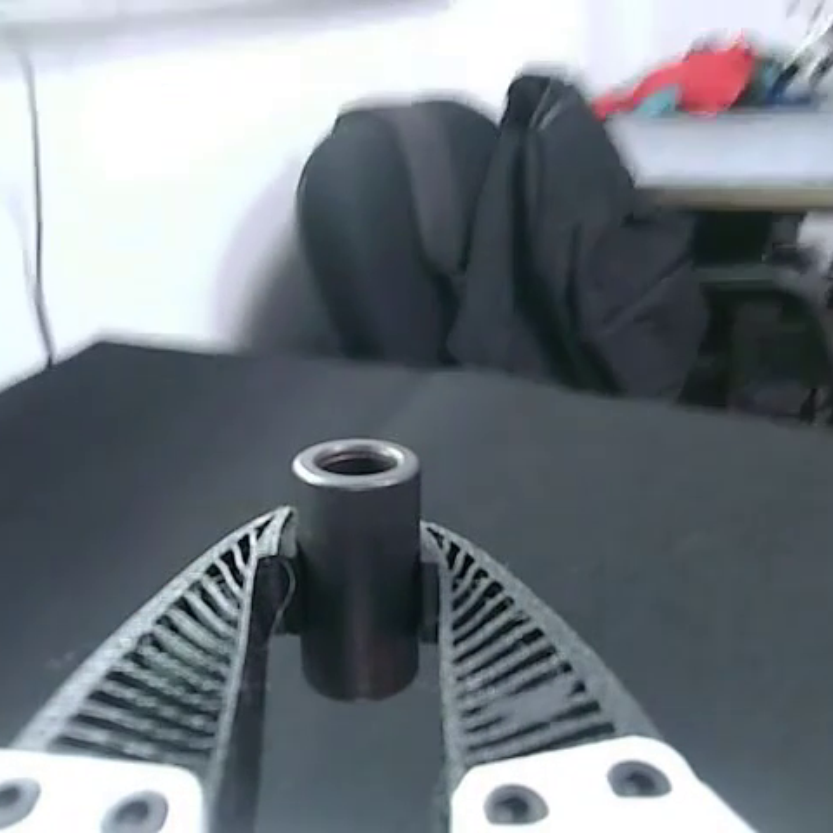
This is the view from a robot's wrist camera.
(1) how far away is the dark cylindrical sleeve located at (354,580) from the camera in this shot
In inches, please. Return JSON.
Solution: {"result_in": 4.7}
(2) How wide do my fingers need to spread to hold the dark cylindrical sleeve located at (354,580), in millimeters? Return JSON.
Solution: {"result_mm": 20}
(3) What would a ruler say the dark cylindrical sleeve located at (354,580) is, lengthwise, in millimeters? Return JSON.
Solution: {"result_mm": 41}
